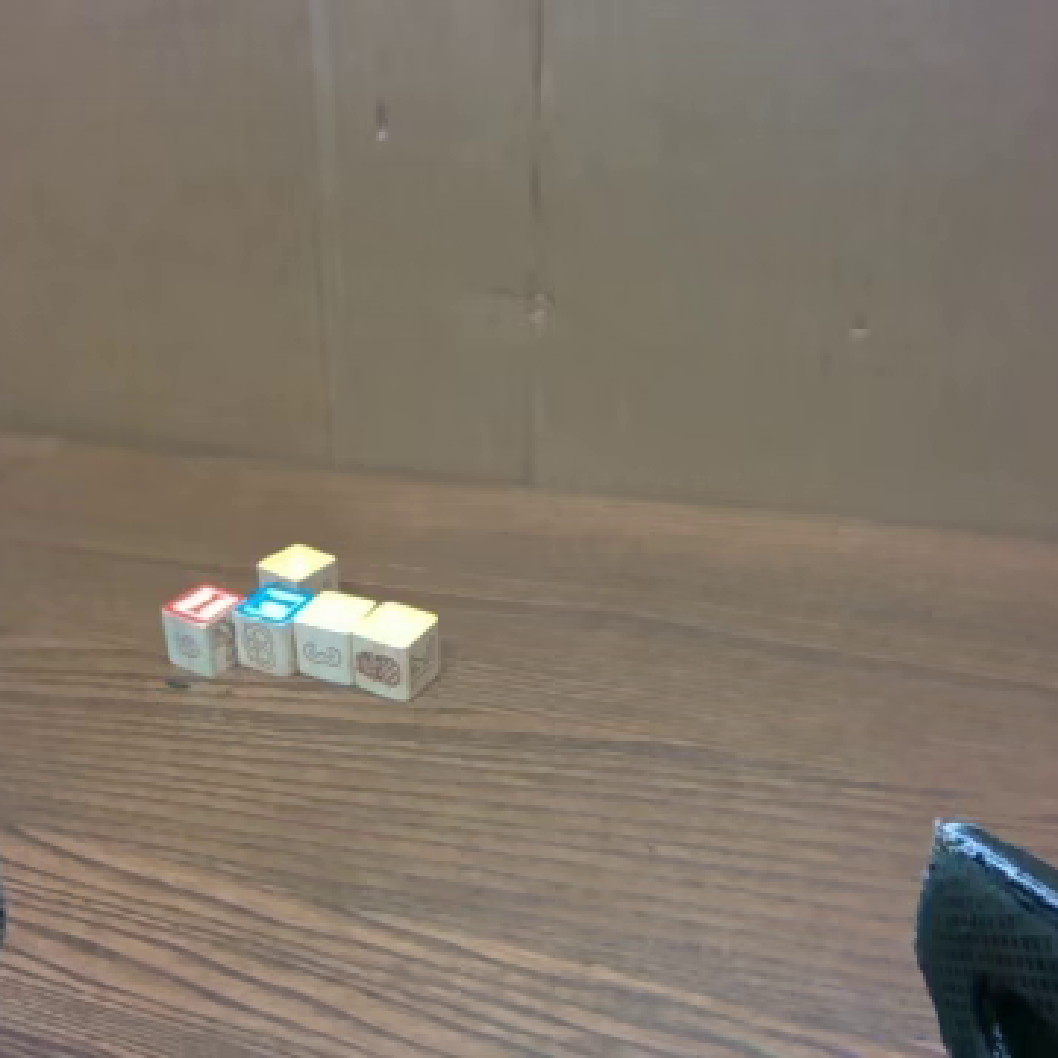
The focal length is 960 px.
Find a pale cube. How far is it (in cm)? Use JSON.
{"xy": [392, 642], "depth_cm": 42.0}
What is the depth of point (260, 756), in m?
0.398
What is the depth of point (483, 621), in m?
0.492
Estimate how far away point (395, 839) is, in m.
0.354
